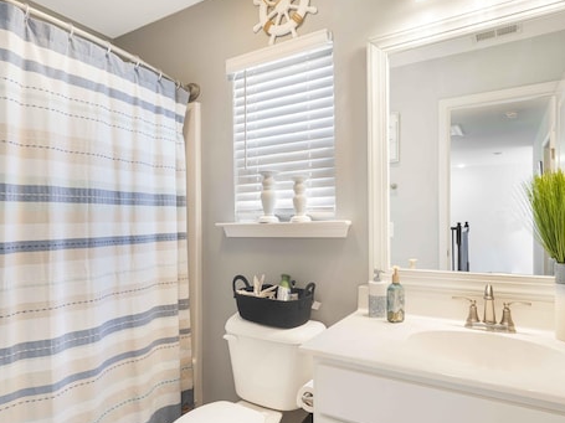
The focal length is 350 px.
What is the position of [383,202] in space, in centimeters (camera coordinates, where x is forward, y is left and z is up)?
(143, -41, 3)

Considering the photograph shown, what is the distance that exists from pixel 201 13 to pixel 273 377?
6.16 ft

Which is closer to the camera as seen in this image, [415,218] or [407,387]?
[407,387]

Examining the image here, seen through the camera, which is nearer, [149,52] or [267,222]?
[267,222]

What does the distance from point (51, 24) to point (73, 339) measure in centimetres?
120

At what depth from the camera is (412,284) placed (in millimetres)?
1358

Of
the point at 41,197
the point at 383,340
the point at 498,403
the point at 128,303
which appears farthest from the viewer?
the point at 128,303

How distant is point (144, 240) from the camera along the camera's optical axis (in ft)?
5.29

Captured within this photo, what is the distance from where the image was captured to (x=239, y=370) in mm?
1510

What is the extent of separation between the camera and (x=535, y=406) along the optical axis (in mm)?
753

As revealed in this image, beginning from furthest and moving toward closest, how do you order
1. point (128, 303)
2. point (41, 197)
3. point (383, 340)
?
1. point (128, 303)
2. point (41, 197)
3. point (383, 340)

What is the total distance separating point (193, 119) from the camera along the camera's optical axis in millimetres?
1932

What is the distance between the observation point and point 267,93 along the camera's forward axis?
69.7 inches

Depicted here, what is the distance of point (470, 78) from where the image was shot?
1.35m

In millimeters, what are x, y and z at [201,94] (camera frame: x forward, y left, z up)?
(1945, 440, 631)

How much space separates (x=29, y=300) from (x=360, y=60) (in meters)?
1.57

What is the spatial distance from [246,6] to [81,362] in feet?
5.82

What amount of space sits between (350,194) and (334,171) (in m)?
0.13

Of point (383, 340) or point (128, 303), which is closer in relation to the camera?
point (383, 340)

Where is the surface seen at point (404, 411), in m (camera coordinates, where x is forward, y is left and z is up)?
(0.88, -0.31, -0.51)

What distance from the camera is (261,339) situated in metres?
1.43

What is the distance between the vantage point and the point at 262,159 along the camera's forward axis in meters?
1.78

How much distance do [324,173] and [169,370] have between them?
121 cm
